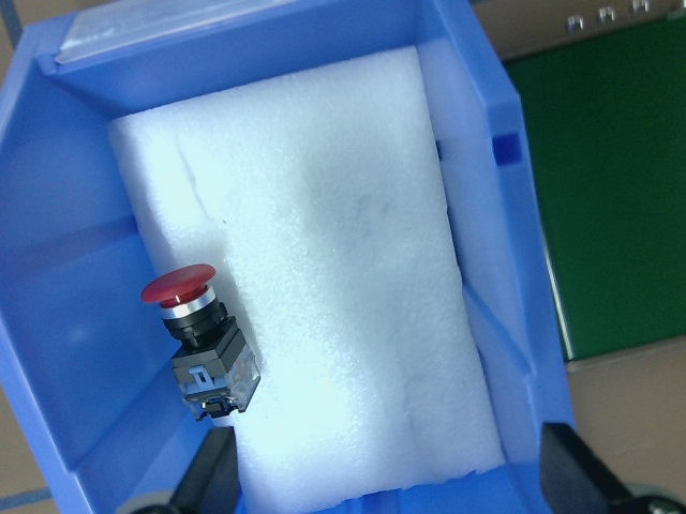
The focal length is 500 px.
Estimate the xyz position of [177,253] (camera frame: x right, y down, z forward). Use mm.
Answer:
(-91, -3, 269)

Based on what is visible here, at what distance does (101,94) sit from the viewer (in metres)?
0.241

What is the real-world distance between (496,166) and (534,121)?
0.264 feet

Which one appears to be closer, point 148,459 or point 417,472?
point 148,459

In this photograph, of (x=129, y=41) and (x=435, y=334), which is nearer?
(x=129, y=41)

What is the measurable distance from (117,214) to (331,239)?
11.3 centimetres

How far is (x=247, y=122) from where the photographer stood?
10.02 inches

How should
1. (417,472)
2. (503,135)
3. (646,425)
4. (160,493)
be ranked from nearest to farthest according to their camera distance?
(503,135), (160,493), (417,472), (646,425)

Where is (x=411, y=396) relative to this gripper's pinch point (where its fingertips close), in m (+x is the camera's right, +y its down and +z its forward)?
(0.024, 0.019, 0.117)

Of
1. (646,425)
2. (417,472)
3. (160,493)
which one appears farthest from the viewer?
(646,425)

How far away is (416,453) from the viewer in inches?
11.14

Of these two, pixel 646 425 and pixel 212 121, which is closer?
pixel 212 121

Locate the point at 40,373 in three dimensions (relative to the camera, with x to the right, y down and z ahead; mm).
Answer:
(-121, 45, 196)

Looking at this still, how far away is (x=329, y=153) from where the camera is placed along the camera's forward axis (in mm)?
255

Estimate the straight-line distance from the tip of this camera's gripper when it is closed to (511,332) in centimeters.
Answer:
7.1

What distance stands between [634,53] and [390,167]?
0.120 m

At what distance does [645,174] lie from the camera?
0.744 feet

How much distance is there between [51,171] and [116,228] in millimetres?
46

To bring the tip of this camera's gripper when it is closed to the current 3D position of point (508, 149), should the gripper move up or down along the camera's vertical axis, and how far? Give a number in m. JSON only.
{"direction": "up", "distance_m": 0.093}

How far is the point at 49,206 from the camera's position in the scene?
0.706ft

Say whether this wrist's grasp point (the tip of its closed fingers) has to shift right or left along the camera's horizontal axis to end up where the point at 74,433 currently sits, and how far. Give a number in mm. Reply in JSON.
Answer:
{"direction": "left", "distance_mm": 124}

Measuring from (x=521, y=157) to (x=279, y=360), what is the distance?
0.175 m

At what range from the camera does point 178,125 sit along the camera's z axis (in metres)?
0.259

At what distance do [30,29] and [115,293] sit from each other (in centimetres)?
13.0

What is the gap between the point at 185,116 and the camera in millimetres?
257

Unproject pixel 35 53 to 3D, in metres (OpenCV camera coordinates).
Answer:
(-0.137, -0.092, 0.219)

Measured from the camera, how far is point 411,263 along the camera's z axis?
26.4 cm
